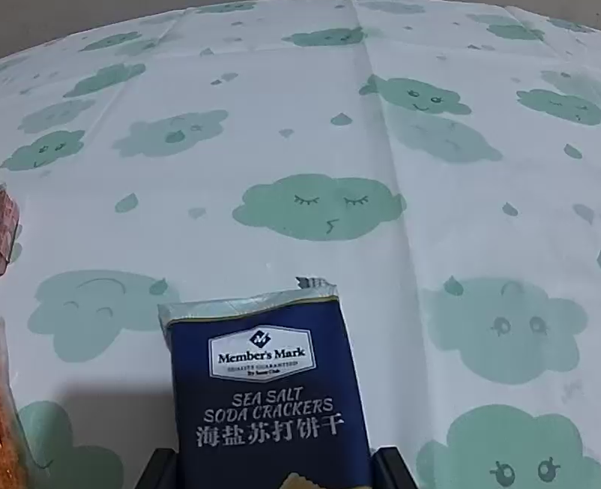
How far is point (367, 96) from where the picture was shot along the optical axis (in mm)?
266

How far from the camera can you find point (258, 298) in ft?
0.437

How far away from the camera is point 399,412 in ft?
0.424

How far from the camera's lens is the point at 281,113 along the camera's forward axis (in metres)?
0.256

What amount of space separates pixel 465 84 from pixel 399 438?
0.787 feet

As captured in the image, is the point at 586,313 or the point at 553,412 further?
the point at 586,313

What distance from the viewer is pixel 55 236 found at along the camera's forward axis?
0.200 m

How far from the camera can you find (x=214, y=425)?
0.105 metres

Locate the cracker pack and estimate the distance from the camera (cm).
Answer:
(276, 456), 10.1 cm

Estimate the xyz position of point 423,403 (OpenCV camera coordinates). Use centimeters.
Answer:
(3.8, 4.7, 13.1)

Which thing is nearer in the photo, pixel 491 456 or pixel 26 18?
pixel 491 456

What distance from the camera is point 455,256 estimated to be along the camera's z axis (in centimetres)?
17.2

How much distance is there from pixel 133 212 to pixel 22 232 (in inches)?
2.51

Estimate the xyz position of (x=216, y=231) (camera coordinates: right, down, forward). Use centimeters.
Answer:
(-3.4, -0.6, 19.0)

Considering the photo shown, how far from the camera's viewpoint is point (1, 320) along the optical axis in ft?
0.544

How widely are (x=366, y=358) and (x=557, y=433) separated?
0.223 feet

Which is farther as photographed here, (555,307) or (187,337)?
(555,307)

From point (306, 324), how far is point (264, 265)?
0.053 meters
